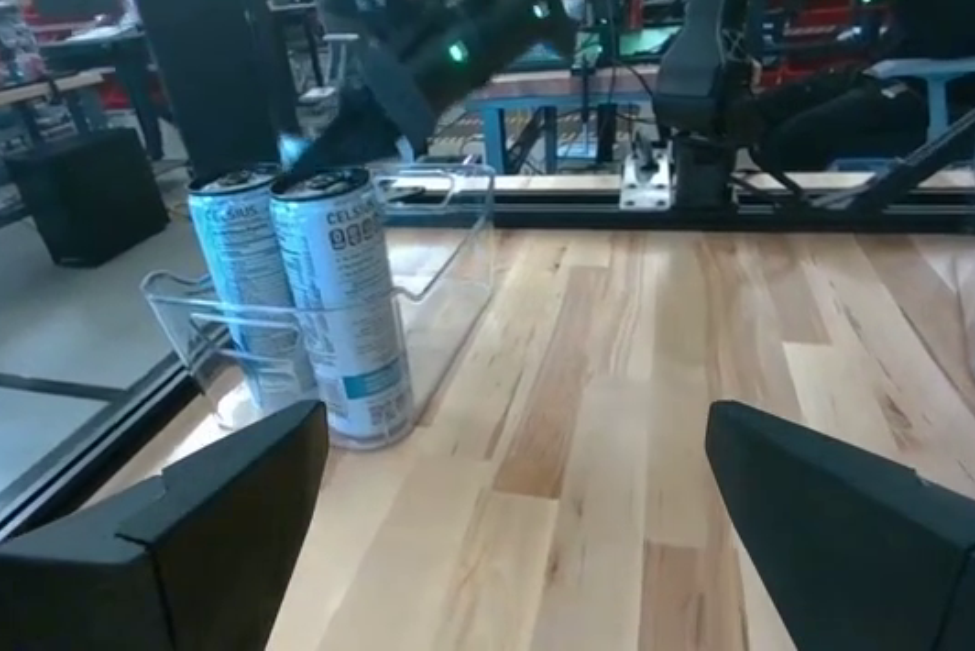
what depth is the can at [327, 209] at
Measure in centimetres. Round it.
Around 30 centimetres.
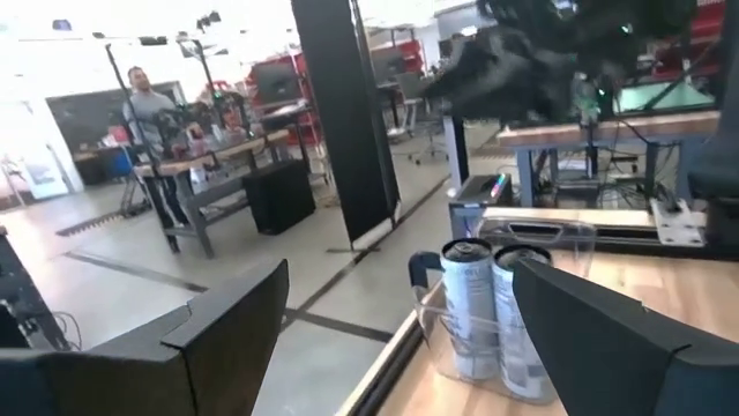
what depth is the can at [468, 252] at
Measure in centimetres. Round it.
Around 39 centimetres.
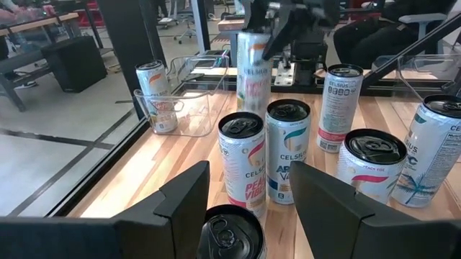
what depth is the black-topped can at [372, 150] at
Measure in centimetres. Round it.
Around 22 centimetres.
